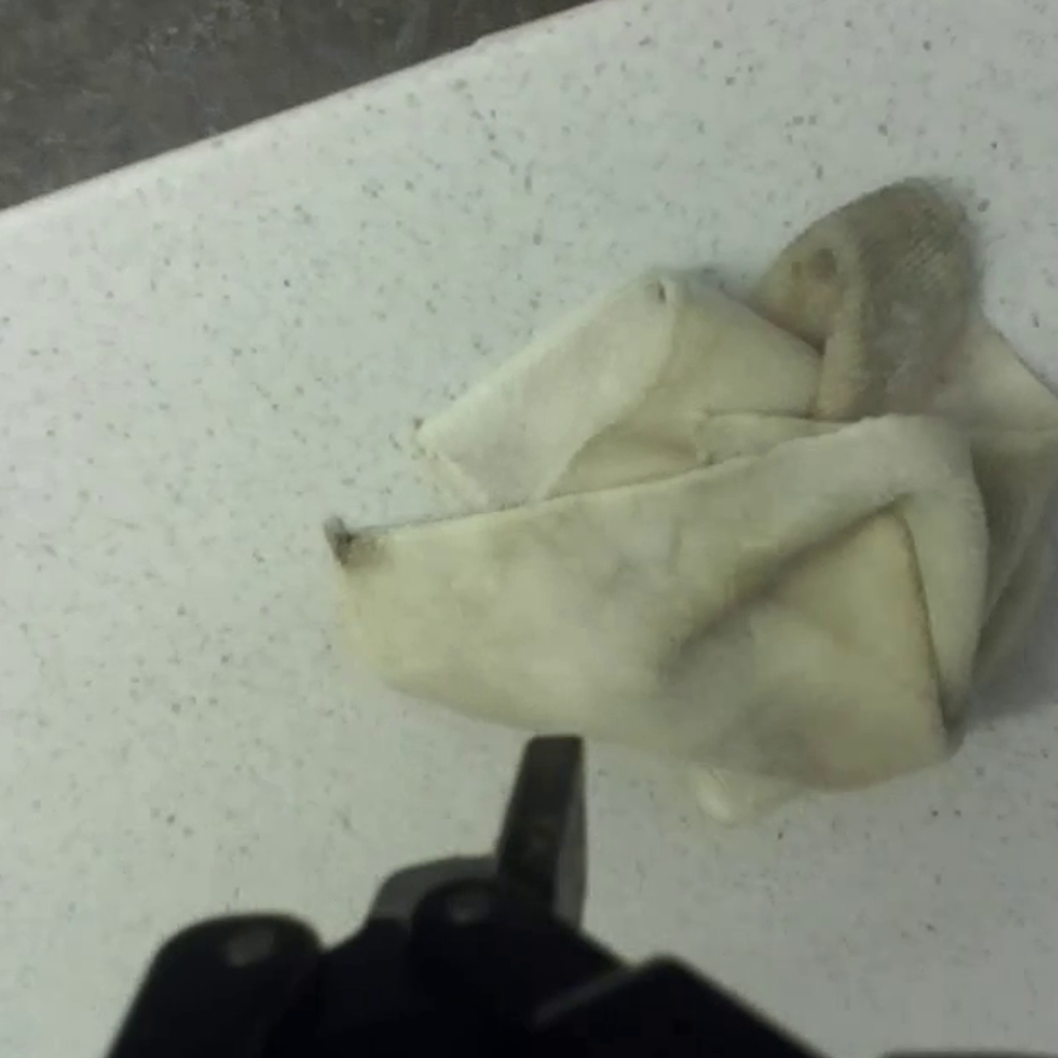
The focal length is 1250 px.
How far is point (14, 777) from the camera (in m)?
0.356
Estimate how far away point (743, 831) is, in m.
0.361
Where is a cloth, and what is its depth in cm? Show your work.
Position in the image: (726, 591)
Opposite edges: (620, 290), (806, 789)
Size in pixels = sqrt((806 - 620)^2 + (789 - 290)^2) = 533 px
True size ≈ 14.4 cm
Distance from the camera = focal length * true size / size in pixels = 1250 * 14.4 / 533 = 33.8 cm
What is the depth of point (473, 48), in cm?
28.9
